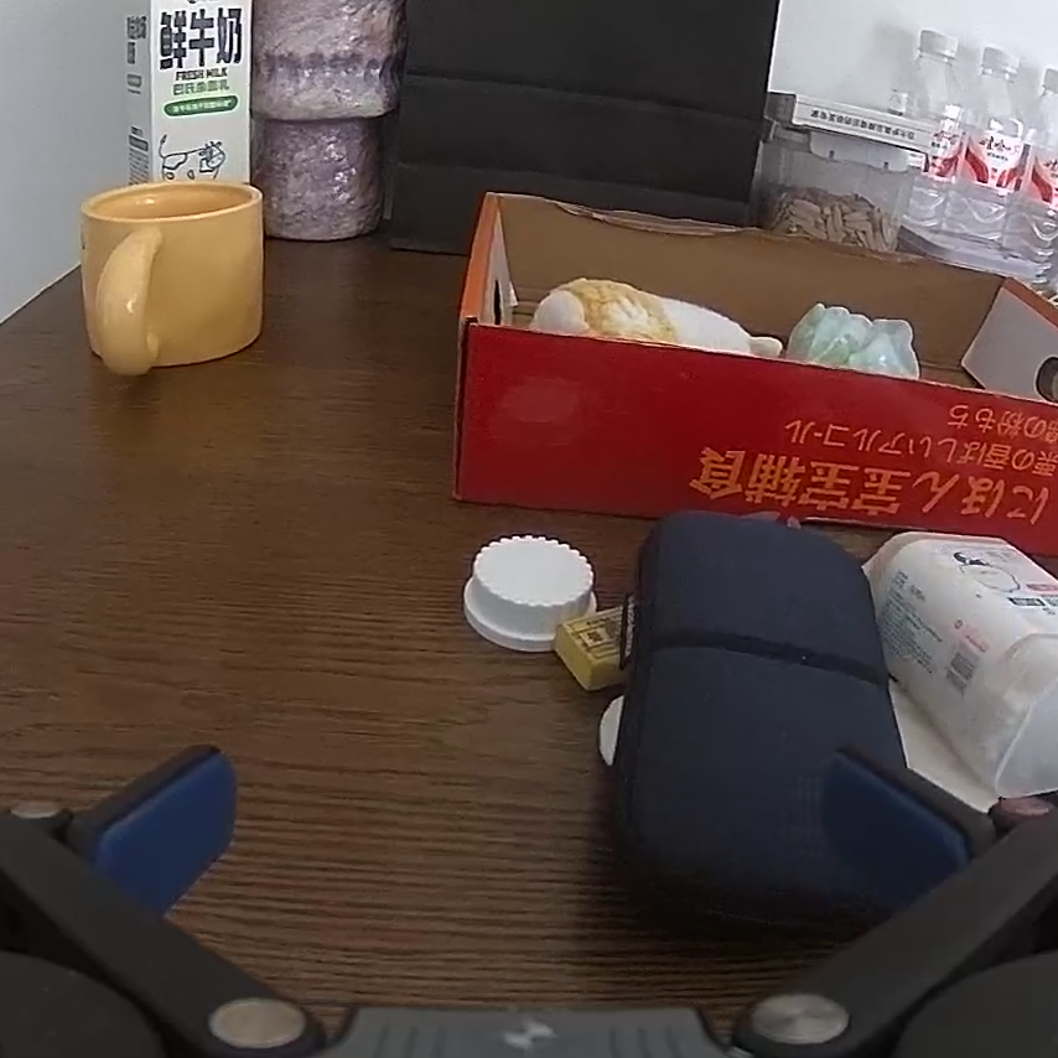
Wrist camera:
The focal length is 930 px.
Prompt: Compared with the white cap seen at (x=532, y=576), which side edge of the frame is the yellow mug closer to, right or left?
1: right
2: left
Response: 2

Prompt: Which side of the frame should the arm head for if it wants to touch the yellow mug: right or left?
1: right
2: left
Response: 2

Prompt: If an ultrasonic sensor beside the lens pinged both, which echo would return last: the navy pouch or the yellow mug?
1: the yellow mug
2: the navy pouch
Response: 1

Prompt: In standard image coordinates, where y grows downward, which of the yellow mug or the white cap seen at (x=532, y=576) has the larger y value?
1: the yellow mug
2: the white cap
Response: 2

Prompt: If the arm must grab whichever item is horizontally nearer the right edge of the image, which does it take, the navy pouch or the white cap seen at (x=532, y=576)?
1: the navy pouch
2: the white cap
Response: 1

